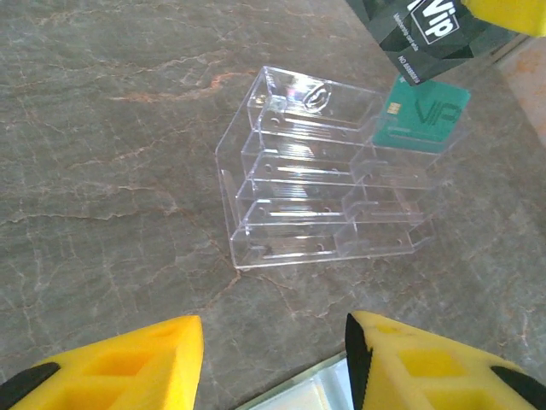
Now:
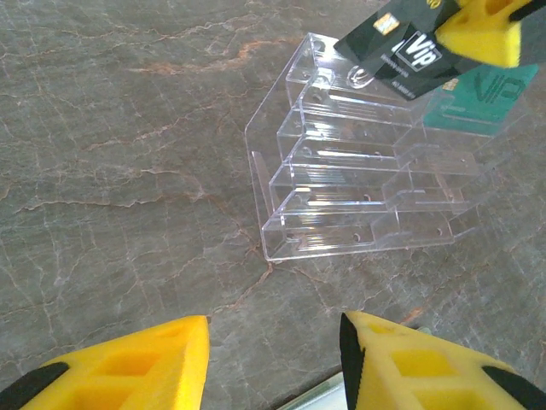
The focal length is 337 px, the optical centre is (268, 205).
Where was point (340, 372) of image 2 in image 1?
[305, 371]
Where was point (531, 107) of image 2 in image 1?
[485, 130]
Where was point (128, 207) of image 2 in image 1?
[106, 219]
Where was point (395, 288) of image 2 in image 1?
[357, 293]
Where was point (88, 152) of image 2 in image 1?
[70, 171]
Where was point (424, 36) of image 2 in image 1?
moved
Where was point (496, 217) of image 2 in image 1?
[454, 229]
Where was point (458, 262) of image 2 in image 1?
[418, 270]
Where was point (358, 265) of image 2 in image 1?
[322, 272]
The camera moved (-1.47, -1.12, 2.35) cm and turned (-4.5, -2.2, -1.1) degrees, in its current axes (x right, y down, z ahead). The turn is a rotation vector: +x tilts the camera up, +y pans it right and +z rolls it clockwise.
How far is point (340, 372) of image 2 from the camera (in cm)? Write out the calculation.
Same point in image 1: (305, 371)
Lens distortion: small
Without the rotation = (305, 371) rotated by (4.5, 2.2, 1.1) degrees = (314, 341)
Disparity in y = 341 - 372 = -31 px
Pixels from centre = 341 - 205 = 136 px
Depth = (focal length · move down - pixels from centre · move ahead) / disparity = (337 · (-1.12) - 136 · 2.35) / (-31) = (-377.44 - 319.6) / (-31) = -697.04 / (-31) = 22.5 cm
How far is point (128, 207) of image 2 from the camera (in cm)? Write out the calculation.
Same point in image 1: (106, 219)
Lens distortion: small
Without the rotation = (106, 219) rotated by (4.5, 2.2, 1.1) degrees = (122, 190)
Disparity in y = 190 - 207 = -17 px
Pixels from centre = 190 - 205 = -15 px
Depth = (focal length · move down - pixels from centre · move ahead) / disparity = (337 · (-1.12) - (-15) · 2.35) / (-17) = (-377.44 - (-35.25)) / (-17) = -342.19 / (-17) = 20.1 cm
